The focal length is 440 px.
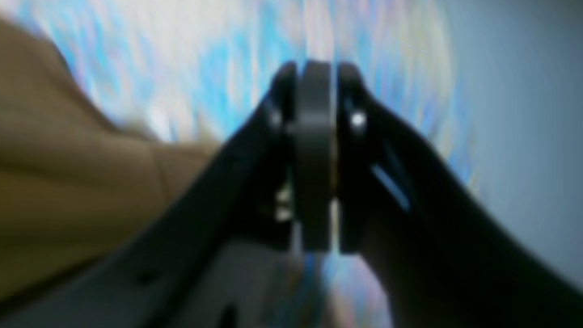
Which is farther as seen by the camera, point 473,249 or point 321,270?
point 321,270

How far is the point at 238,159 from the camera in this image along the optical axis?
0.083 metres

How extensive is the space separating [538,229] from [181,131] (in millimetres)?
333

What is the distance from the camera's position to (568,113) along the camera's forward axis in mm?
490

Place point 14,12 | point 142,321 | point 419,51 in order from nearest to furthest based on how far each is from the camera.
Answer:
1. point 142,321
2. point 14,12
3. point 419,51

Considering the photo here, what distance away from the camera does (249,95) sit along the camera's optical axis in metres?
0.356

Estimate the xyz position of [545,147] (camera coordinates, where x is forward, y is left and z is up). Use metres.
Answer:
(0.455, -0.272, 0.018)

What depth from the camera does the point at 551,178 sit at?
1.444 feet

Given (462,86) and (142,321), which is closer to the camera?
(142,321)

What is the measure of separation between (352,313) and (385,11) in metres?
0.300

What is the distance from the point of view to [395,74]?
0.421 meters

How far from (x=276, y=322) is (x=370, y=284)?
76 mm

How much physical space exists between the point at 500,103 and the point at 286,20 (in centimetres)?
24.7

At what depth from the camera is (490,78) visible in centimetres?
46.7

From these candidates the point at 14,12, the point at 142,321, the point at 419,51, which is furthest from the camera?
the point at 419,51

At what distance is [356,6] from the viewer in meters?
0.439

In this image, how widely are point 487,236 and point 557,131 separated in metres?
0.491

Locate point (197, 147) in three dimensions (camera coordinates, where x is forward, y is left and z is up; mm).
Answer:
(325, 67, 13)

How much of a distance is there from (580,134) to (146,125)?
1.522ft

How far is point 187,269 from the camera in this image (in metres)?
0.061

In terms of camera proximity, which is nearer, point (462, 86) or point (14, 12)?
point (14, 12)

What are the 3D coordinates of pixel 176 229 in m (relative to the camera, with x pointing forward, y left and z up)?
(0.069, 0.017, -0.010)

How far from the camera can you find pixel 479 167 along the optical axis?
410 mm
